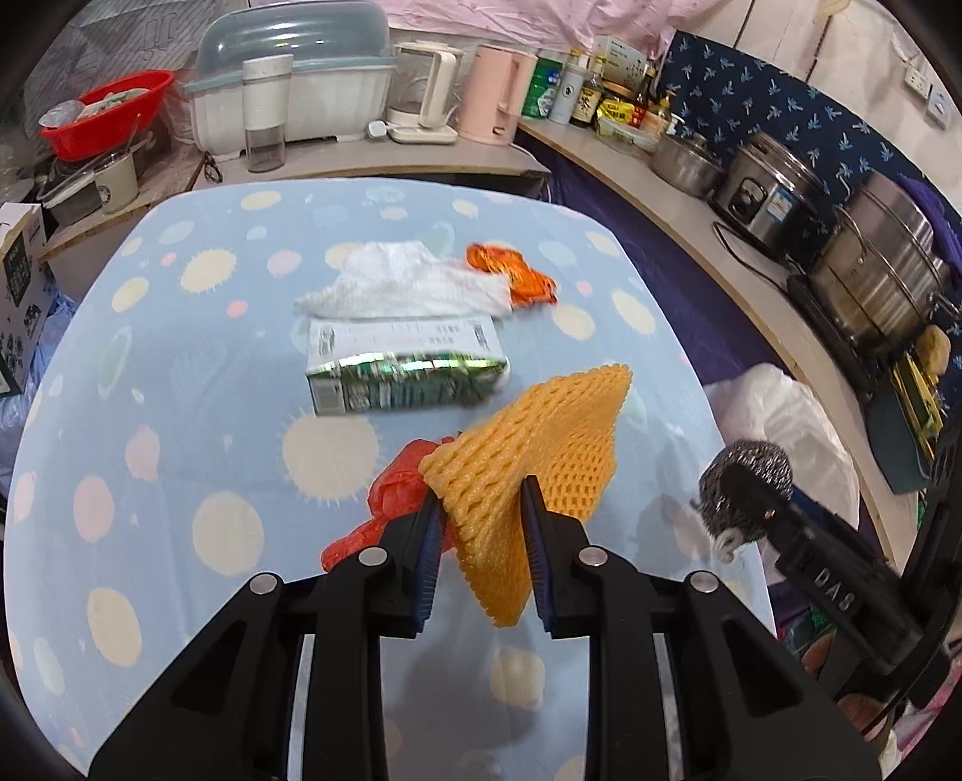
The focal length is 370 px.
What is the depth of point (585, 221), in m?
0.487
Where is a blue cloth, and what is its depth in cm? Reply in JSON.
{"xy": [178, 467], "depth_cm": 17.3}
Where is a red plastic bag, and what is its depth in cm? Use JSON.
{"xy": [398, 492], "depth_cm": 13.9}
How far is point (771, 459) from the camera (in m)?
0.147
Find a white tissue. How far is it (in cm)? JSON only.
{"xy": [385, 280], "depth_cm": 27.3}
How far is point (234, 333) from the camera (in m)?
0.240
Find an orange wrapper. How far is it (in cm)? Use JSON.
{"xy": [533, 286], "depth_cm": 30.5}
